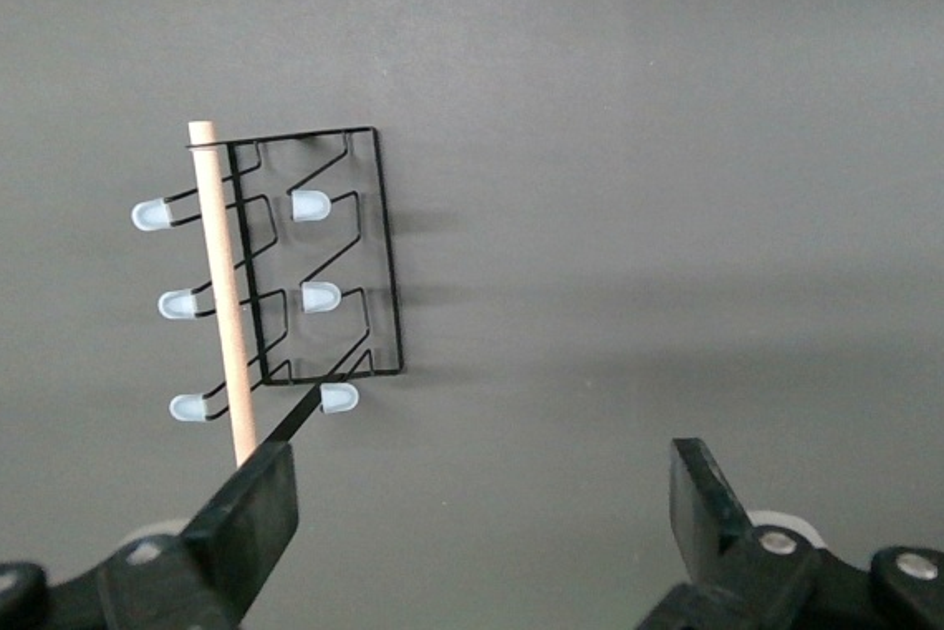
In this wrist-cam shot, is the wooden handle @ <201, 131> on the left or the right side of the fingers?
Left
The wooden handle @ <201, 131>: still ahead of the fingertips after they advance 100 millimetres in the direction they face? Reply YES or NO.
YES
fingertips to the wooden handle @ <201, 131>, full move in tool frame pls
190 millimetres to the left, then 108 millimetres up, then 239 millimetres forward
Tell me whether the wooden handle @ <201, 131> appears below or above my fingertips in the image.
Above
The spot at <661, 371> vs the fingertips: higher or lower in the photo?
Higher
